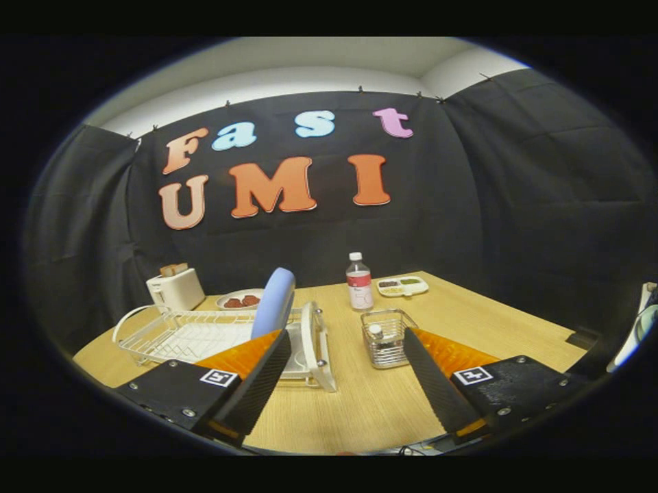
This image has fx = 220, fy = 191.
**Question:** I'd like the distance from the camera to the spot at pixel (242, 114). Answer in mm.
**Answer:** 806 millimetres

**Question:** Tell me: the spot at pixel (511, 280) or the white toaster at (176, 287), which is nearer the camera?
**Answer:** The white toaster at (176, 287)

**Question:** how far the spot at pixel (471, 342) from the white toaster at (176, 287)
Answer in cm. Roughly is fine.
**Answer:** 82 centimetres

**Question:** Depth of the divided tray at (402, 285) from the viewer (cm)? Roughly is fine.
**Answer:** 69 centimetres

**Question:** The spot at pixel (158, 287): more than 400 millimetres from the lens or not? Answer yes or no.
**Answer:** Yes

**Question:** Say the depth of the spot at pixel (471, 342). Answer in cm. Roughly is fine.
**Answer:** 33 centimetres

